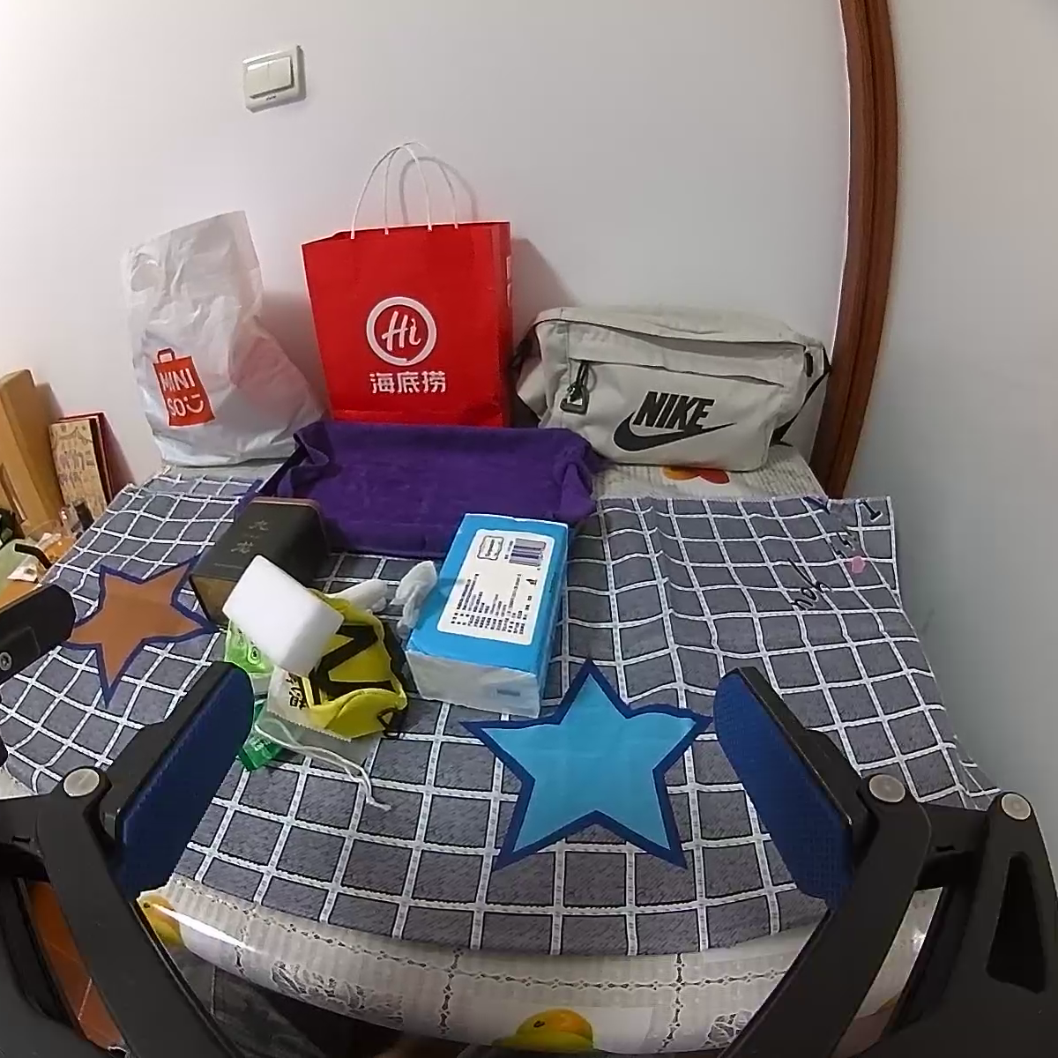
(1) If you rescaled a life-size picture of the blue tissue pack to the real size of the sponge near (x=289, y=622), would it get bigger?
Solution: No.
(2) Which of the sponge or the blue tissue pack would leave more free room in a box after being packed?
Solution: The sponge.
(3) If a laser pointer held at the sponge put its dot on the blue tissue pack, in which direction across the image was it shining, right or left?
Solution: Right.
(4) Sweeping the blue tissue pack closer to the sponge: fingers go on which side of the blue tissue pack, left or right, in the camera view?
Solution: Right.
